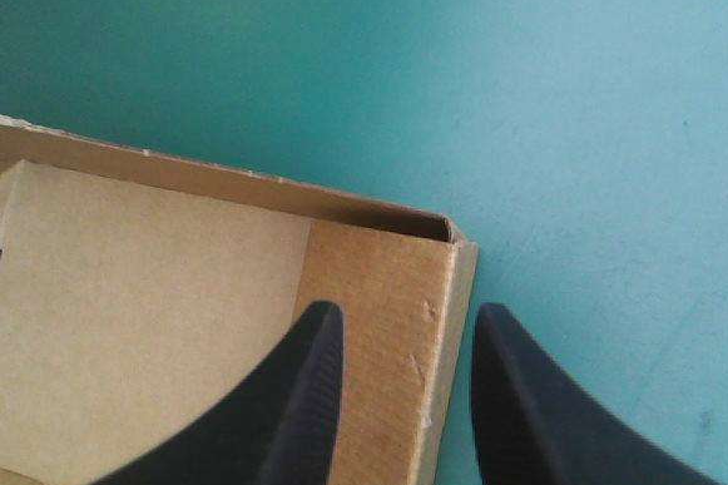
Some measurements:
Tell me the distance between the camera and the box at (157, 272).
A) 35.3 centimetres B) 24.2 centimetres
A
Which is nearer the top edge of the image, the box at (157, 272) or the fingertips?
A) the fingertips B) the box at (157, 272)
B
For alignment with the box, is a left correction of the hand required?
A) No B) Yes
B
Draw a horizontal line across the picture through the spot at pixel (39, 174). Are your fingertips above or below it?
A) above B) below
B
